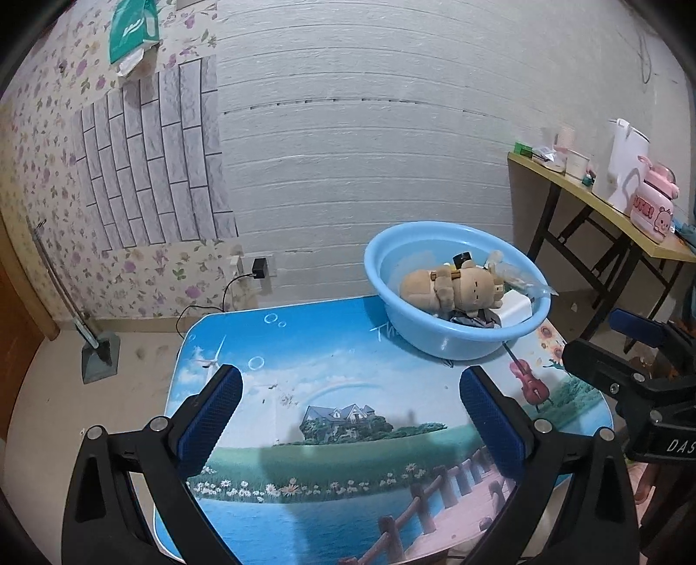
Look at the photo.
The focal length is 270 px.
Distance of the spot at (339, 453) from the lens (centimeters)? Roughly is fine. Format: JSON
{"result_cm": 23}
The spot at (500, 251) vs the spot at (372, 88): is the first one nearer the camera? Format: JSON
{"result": true}
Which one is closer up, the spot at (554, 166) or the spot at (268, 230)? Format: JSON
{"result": "spot at (554, 166)"}
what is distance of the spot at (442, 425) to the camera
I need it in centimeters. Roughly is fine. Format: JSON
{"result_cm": 25}
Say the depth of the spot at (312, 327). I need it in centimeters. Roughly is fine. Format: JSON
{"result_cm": 37}
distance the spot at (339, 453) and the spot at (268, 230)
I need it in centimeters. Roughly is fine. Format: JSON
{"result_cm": 72}
